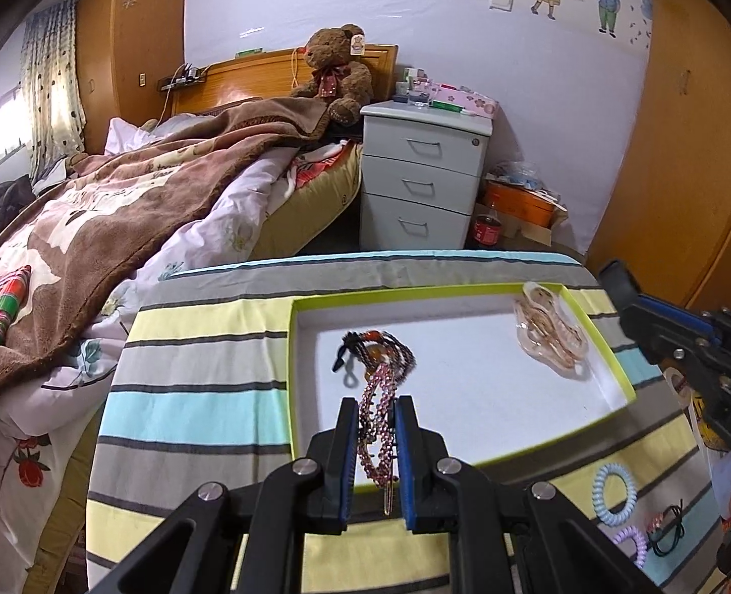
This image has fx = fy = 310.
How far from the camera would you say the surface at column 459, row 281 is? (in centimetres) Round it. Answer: 33
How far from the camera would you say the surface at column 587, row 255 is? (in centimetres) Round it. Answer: 122
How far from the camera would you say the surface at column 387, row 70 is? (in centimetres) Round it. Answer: 104
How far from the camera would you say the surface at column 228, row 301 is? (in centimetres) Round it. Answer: 29
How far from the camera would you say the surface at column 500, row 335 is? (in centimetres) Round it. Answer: 27
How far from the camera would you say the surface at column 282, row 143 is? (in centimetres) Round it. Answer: 79
